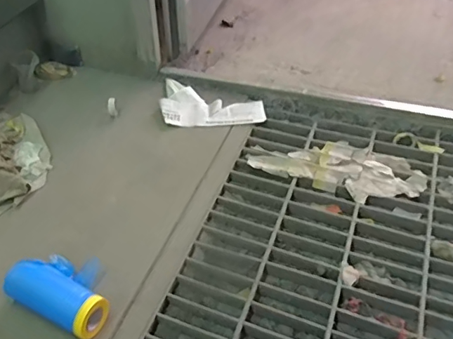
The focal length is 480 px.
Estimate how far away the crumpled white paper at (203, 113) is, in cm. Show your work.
Edge pixels: (161, 98), (262, 122)
Physical size ≈ 24.8 cm
Size in pixels = √((262 - 161)² + (122 - 98)²) = 104 px
Depth = focal length × physical size / size in pixels = 480 × 24.8 / 104 = 114.5 cm
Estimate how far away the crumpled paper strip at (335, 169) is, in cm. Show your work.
Edge pixels: (252, 146), (420, 193)
Physical size ≈ 36.4 cm
Size in pixels = √((420 - 252)² + (193 - 146)²) = 174 px
Depth = focal length × physical size / size in pixels = 480 × 36.4 / 174 = 100.4 cm
